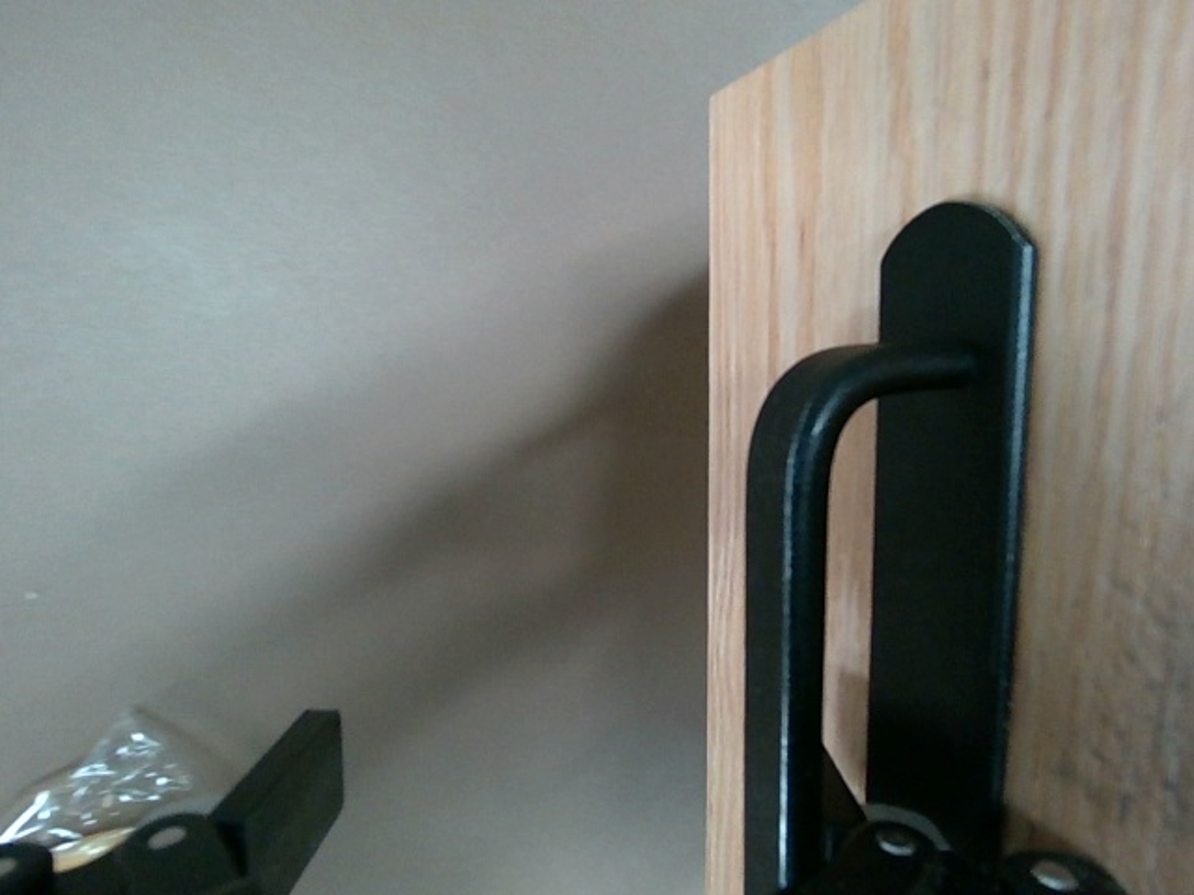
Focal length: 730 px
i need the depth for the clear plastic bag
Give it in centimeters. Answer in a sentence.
In this image, the depth of the clear plastic bag is roughly 29.8 cm.
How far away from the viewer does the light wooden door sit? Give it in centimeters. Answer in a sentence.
The depth of the light wooden door is 9.2 cm.
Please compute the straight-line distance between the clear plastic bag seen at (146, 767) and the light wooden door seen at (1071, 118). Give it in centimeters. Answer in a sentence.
The clear plastic bag seen at (146, 767) and the light wooden door seen at (1071, 118) are 36.6 cm apart.
